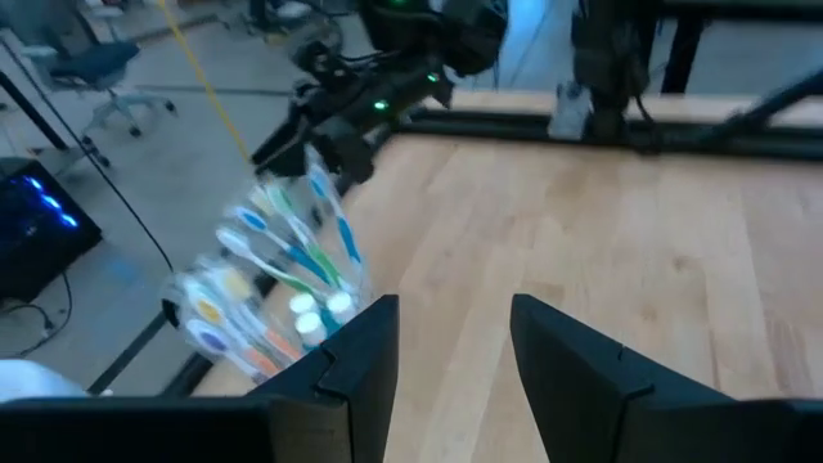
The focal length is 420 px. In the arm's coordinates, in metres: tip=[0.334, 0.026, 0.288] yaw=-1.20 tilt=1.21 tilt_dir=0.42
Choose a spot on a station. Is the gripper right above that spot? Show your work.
Station: at (277, 275)
Spot straight below the gripper: below the image
Gap right in the image: about -0.167 m
Gap up in the image: about 0.203 m
Image right, in the arm's axes = (cos(yaw), sin(yaw)) = (cos(-1.20), sin(-1.20)) = (0.362, -0.932)
Image up, in the arm's axes = (-sin(yaw), cos(yaw)) = (0.932, 0.362)
Move = gap right * image right + gap up * image up = -0.167 * (0.362, -0.932) + 0.203 * (0.932, 0.362) = (0.129, 0.229) m
New position = tip + move = (0.334, 0.026) + (0.129, 0.229) = (0.463, 0.255) m
Distance to move = sqrt(0.129^2 + 0.229^2) = 0.263 m
Lined up (within 0.02 m)? 0.263 >= 0.02, so no
